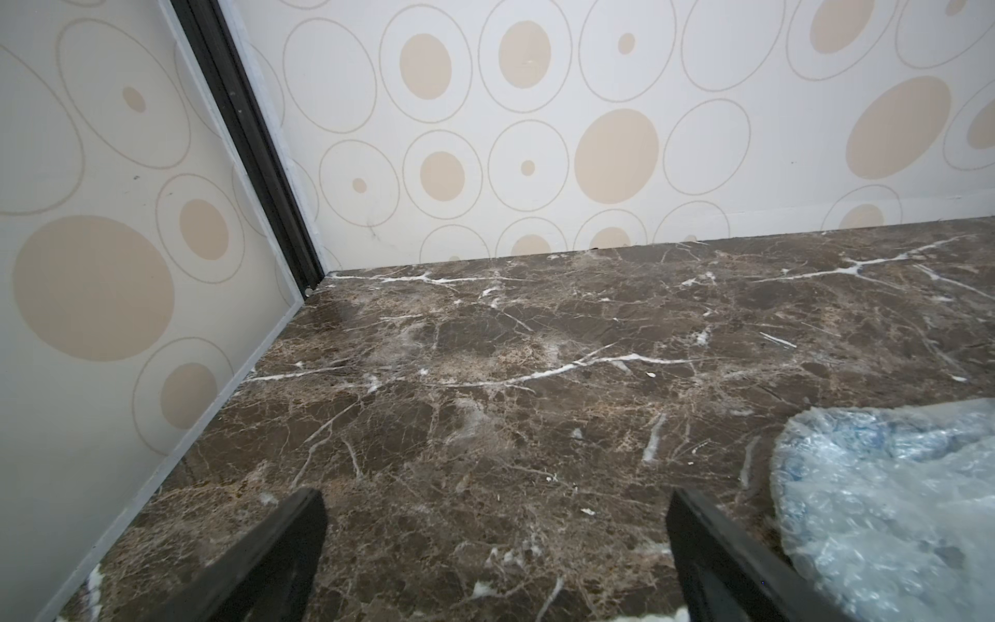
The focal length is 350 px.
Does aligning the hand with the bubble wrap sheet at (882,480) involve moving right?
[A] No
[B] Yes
[B] Yes

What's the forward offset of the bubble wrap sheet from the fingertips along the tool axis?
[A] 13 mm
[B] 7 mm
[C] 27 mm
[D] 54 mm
[D] 54 mm

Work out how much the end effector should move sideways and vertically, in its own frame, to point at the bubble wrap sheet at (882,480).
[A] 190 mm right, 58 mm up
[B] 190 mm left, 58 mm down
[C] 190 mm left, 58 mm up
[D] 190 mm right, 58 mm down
[D] 190 mm right, 58 mm down

